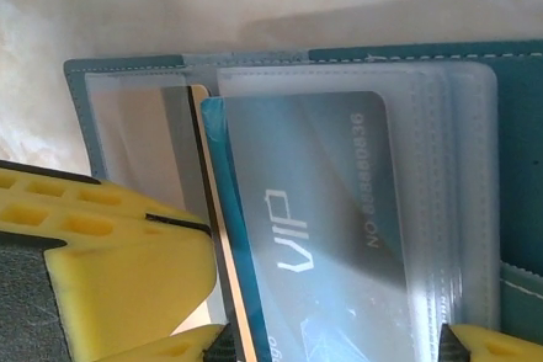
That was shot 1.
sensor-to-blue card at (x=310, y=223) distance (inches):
4.3
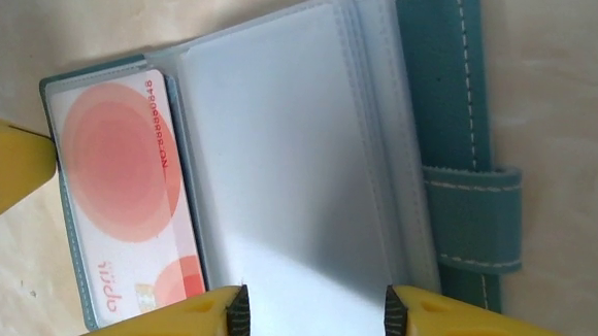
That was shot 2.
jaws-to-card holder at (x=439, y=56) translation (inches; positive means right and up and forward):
(+1.0, +2.1, +0.7)
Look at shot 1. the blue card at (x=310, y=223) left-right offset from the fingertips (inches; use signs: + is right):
-0.2
